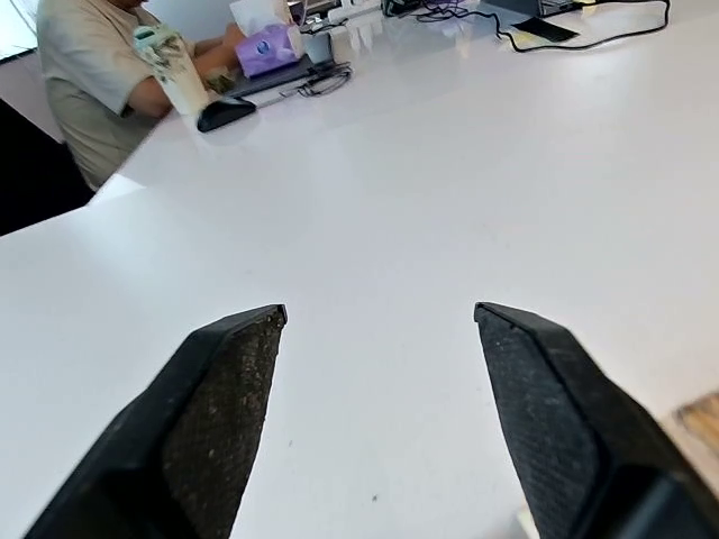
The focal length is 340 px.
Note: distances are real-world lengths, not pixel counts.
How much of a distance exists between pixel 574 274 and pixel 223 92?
0.803m

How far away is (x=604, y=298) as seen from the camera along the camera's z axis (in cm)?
18.9

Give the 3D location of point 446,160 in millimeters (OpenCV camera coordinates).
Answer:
(74, -128, 331)

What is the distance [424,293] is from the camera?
0.225m

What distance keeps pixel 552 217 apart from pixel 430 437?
0.581ft

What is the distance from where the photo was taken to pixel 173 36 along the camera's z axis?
611 mm

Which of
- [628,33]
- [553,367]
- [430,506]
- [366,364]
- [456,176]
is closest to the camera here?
[553,367]

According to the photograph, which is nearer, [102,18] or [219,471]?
[219,471]

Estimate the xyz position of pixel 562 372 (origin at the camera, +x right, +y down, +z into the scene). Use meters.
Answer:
(0.034, 0.014, 0.060)

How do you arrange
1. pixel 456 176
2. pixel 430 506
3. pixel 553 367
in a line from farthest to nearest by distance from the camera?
pixel 456 176
pixel 430 506
pixel 553 367

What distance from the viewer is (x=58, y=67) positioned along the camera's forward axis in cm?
73.9

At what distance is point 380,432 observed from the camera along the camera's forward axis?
17.1 centimetres

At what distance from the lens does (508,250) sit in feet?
0.758

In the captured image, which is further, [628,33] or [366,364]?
[628,33]

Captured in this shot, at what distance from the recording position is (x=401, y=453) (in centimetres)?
16.1

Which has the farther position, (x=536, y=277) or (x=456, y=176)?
(x=456, y=176)

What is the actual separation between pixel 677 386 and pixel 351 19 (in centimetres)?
117.0

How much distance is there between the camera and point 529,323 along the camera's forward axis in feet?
0.244

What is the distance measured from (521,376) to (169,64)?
0.811 meters

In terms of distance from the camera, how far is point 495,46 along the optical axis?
511 millimetres

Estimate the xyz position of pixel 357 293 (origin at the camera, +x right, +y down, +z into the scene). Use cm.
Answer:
(-0.9, 0.1, 24.1)

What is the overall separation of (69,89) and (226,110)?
0.491m

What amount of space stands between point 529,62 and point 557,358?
515 millimetres
